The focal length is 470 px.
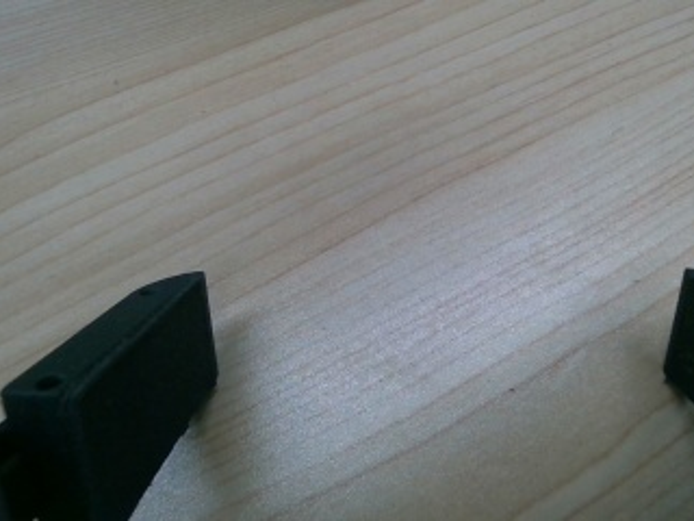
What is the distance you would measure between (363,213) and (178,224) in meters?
0.060

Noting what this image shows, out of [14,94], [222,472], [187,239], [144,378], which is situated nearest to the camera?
[144,378]

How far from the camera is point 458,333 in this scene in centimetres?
13.0

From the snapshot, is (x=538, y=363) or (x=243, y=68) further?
(x=243, y=68)

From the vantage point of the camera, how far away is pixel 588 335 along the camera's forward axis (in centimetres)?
12.5

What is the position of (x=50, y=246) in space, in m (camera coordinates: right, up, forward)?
(-0.095, 0.005, 0.160)

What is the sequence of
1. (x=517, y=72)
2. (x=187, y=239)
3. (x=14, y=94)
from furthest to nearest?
(x=14, y=94) → (x=517, y=72) → (x=187, y=239)

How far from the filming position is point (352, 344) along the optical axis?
132 mm

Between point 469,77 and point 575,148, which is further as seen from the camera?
point 469,77

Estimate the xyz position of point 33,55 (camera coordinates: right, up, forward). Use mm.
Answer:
(-130, 85, 207)

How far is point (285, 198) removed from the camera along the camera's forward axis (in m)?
0.158

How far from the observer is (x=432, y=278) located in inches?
5.47

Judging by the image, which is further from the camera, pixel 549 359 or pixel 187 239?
pixel 187 239

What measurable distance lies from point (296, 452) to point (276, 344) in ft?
0.098

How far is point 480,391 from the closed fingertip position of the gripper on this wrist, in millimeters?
33

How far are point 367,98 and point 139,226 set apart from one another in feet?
0.300

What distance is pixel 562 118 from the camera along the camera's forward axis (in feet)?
0.533

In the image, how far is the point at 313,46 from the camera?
7.59 inches

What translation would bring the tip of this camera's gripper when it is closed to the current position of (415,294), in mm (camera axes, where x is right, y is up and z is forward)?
(1, -2, 25)

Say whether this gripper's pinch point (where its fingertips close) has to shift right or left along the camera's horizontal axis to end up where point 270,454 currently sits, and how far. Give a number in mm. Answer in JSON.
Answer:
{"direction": "left", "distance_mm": 39}

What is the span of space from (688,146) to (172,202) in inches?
6.95

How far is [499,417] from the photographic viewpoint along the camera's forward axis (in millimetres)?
118

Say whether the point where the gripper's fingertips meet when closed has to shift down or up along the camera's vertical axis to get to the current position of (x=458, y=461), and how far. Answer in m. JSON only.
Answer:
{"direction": "down", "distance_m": 0.042}

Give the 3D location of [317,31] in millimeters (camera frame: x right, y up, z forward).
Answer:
(-12, 95, 197)

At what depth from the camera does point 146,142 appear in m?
0.177

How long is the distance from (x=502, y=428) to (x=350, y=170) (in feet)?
0.308

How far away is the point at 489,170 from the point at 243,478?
11.7cm
